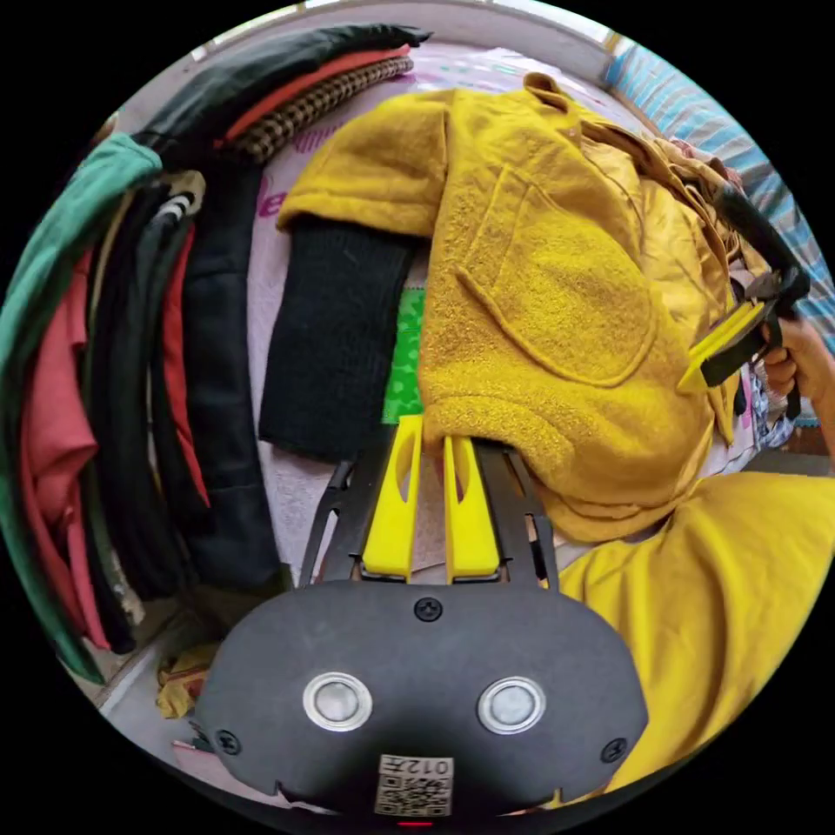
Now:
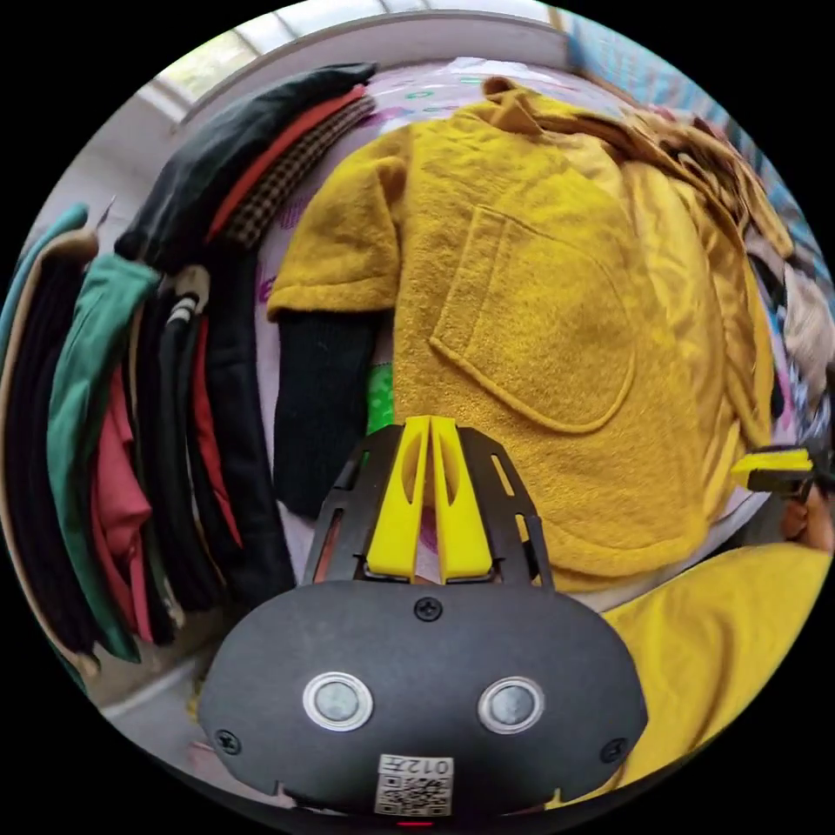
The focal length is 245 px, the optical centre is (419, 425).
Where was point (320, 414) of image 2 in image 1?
[340, 330]
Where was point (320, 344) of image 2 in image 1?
[347, 254]
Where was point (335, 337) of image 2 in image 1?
[367, 250]
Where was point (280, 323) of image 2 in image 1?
[293, 231]
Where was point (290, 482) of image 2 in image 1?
[289, 414]
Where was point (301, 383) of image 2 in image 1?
[317, 293]
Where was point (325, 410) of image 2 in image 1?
[348, 326]
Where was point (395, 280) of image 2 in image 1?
[437, 211]
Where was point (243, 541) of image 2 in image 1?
[211, 497]
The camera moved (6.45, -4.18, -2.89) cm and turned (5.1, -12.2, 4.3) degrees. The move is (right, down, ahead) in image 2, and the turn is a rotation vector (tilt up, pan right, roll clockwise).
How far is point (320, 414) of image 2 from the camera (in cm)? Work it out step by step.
Same point in image 1: (340, 330)
Lens distortion: small
Without the rotation = (340, 330) rotated by (-5.1, 12.2, -4.3) degrees = (391, 362)
Shift in x = 391 - 320 = 71 px
Pixels from centre = 391 - 419 = -28 px
Depth = (focal length * move right - pixels from centre * move ahead) / shift = (245 * 6.45 - (-28) * (-2.89)) / 71 = (1580.25 - 80.92) / 71 = 1499.33 / 71 = 21.1 cm
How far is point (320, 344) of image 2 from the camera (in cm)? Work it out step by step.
Same point in image 1: (347, 254)
Lens distortion: too large to triangulate
Depth by eye ~ 21.7 cm
